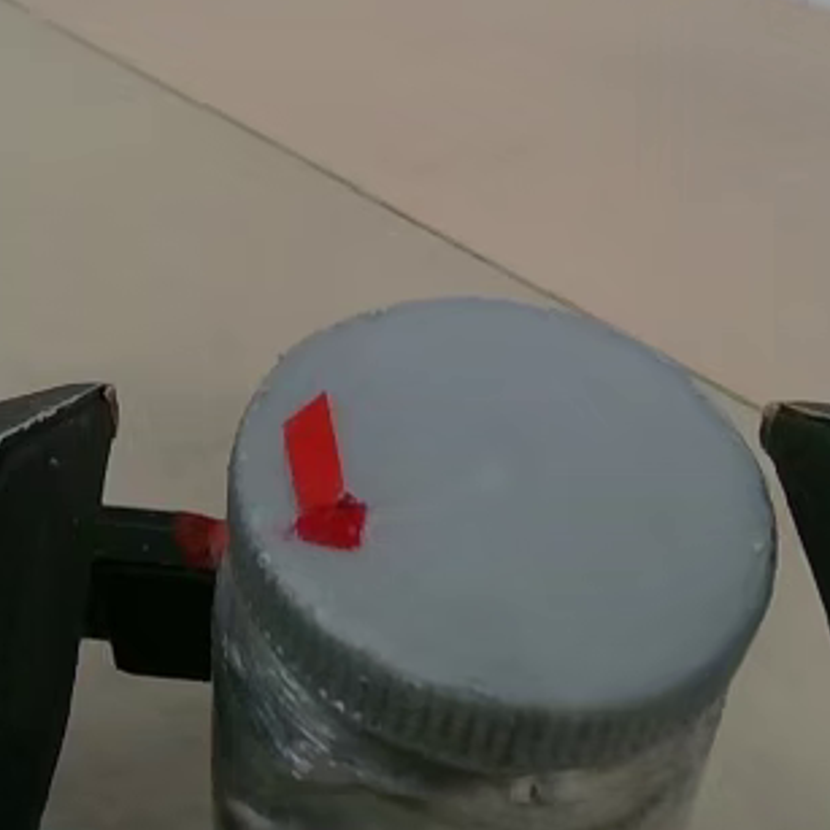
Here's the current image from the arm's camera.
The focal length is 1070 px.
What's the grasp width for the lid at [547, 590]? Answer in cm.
roughly 4.7 centimeters
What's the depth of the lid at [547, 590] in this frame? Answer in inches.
roughly 3.4 inches
